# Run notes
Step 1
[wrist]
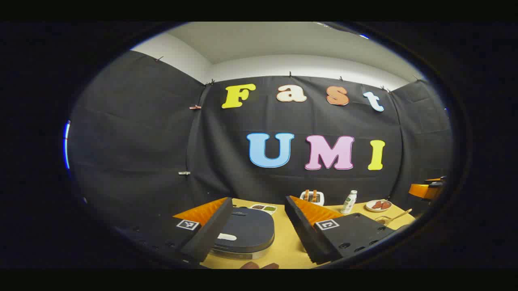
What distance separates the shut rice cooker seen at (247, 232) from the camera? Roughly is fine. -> 32 cm
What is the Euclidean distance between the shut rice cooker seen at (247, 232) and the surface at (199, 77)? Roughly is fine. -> 162 cm
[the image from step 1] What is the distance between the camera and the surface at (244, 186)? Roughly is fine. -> 92 cm
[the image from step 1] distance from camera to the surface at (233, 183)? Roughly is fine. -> 93 cm
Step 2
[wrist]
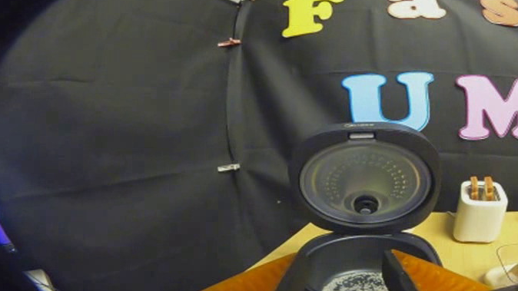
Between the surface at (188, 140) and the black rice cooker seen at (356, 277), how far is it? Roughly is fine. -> 87 cm
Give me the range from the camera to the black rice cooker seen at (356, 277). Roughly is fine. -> 39 cm
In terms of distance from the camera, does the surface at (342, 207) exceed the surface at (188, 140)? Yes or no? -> no
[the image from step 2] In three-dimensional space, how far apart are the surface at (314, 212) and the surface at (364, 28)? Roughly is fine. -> 82 cm
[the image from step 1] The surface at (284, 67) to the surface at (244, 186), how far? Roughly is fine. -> 128 cm
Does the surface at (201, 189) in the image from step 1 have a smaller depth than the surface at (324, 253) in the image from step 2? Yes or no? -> no
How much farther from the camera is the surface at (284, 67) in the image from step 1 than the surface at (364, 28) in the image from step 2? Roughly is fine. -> 21 cm
